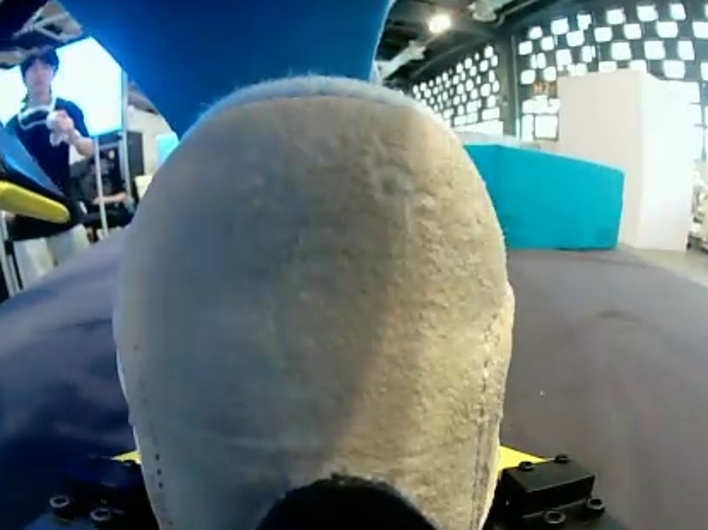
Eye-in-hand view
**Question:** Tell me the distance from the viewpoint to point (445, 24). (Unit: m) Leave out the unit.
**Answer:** 5.107

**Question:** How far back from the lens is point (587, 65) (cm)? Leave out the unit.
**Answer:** 394.5

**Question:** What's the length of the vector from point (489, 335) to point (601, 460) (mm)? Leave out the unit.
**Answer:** 125

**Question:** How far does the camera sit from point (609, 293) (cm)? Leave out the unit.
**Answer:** 30.9

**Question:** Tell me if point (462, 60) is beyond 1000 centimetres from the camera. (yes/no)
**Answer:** no

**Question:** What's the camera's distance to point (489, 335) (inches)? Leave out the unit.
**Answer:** 2.3

